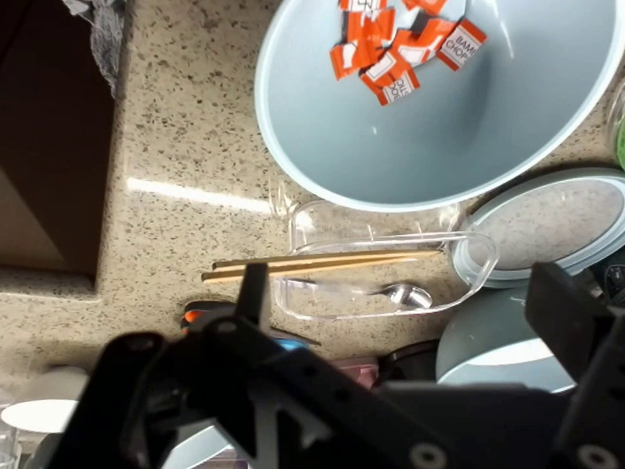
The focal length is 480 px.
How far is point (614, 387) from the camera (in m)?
0.089
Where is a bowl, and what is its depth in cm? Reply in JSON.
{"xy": [403, 157], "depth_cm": 34.8}
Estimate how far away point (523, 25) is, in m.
0.291
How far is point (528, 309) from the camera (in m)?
0.163
